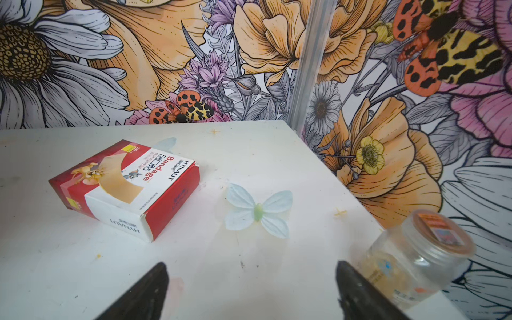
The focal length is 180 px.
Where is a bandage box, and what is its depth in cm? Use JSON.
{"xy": [130, 187], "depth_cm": 21.0}
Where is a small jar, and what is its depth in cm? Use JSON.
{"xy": [411, 260], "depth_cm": 14.0}
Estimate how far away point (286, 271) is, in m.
0.20
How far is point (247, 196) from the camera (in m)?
0.28
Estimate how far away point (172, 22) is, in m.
0.34
